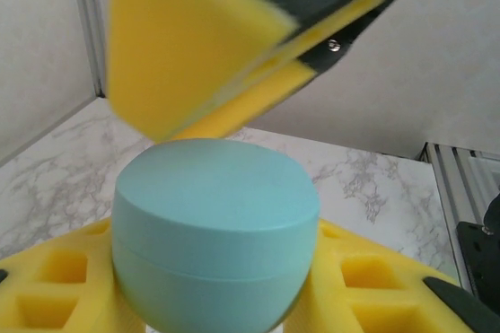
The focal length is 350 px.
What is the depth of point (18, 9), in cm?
61.9
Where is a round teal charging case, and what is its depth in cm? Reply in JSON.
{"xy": [215, 216], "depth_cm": 5.5}
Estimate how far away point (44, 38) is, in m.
0.688
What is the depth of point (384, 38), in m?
0.600
